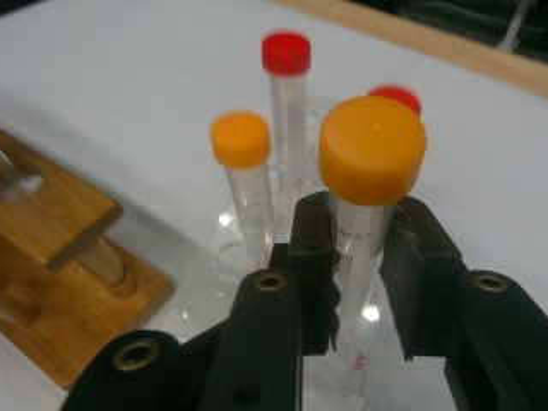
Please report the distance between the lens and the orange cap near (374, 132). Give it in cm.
I'd say 5.7 cm.
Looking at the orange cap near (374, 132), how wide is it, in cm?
I'd put it at 1.6 cm.
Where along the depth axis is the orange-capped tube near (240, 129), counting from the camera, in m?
Looks like 0.129 m.
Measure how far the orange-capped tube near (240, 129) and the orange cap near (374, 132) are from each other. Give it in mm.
Roughly 82 mm in a straight line.
